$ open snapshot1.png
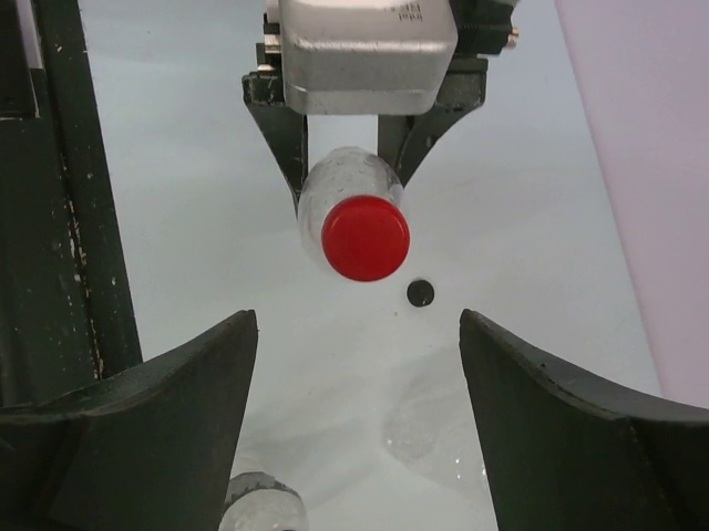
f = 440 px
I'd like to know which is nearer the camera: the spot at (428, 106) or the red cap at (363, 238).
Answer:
the spot at (428, 106)
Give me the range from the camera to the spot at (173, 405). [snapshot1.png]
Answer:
8 centimetres
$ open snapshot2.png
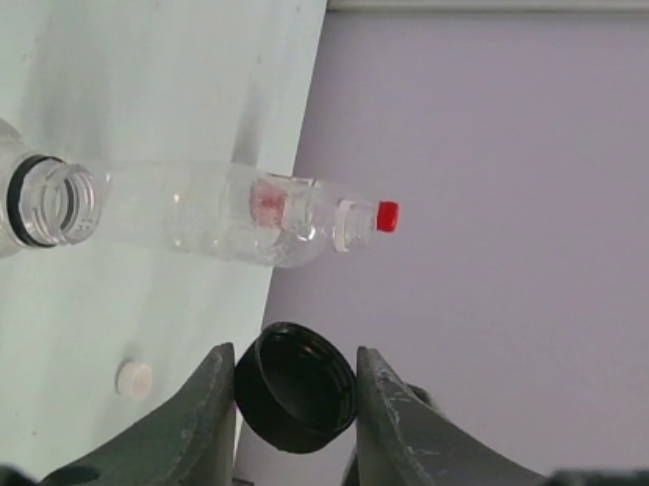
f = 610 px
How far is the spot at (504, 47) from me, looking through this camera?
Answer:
89 centimetres
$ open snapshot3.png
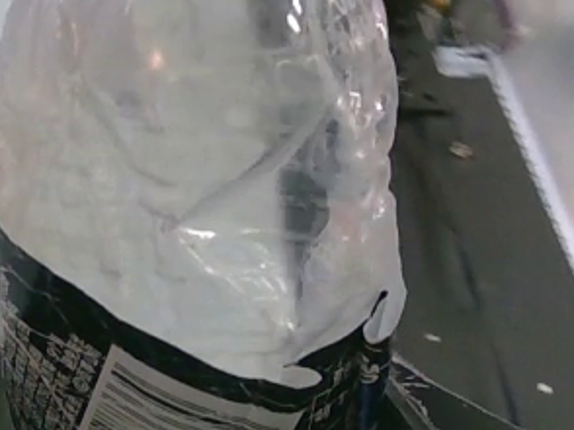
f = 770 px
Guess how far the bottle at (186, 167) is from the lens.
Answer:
8 centimetres
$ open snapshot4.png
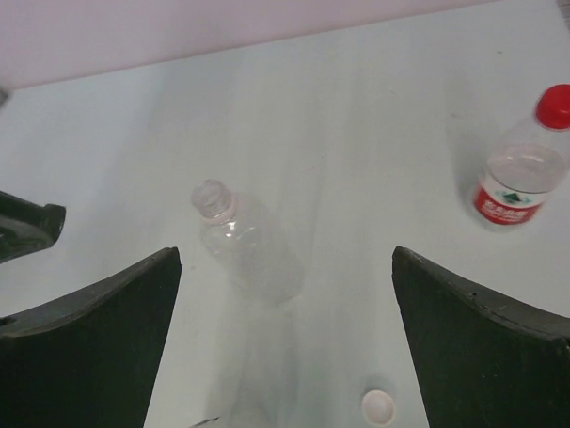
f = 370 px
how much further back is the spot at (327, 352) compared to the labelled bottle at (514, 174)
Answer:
6 centimetres
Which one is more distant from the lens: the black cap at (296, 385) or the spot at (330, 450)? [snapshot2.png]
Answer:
the spot at (330, 450)
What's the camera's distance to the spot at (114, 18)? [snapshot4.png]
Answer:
68 centimetres
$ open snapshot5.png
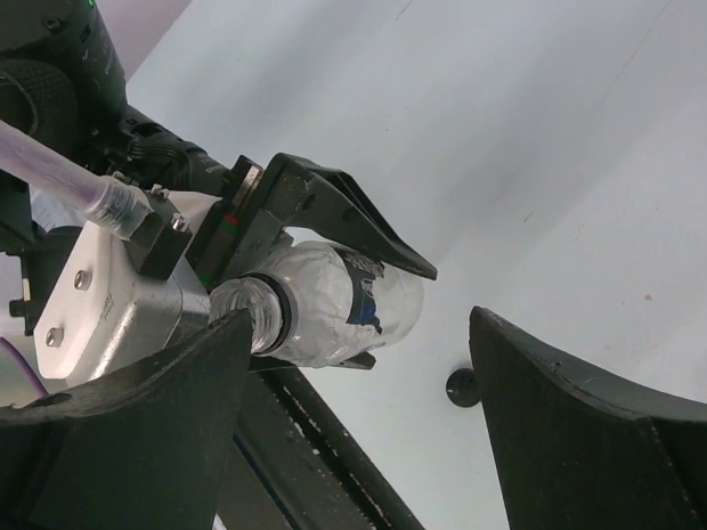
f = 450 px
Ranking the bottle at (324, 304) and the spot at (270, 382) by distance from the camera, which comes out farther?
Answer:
the spot at (270, 382)
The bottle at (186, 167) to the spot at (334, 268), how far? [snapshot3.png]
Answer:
2 centimetres
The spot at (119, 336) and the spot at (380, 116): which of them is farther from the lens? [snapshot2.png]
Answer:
the spot at (380, 116)
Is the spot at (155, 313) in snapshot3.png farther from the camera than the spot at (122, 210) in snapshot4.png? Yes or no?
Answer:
no
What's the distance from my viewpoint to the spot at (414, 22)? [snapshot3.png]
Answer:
51 centimetres
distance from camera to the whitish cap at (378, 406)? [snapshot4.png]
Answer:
35 centimetres
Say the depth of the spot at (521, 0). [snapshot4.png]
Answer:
57 centimetres
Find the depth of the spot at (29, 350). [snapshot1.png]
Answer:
31 centimetres
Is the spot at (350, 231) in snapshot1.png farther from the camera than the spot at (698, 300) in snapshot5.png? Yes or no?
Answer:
no
